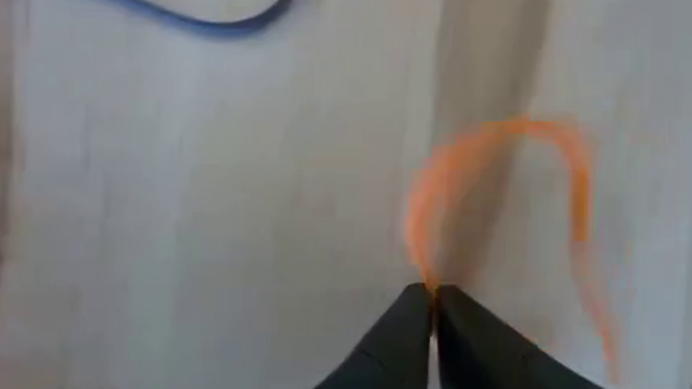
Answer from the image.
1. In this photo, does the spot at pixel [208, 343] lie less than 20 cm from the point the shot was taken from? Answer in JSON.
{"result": true}
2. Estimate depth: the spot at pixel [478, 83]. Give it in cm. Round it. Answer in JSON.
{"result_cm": 11}
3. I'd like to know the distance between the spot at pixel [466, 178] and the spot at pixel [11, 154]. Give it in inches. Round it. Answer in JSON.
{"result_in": 3}
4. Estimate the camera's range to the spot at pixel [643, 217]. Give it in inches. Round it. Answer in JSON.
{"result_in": 5}
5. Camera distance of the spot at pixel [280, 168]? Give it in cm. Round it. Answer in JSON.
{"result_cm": 10}
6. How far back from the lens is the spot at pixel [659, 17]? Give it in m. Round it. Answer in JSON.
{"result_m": 0.12}
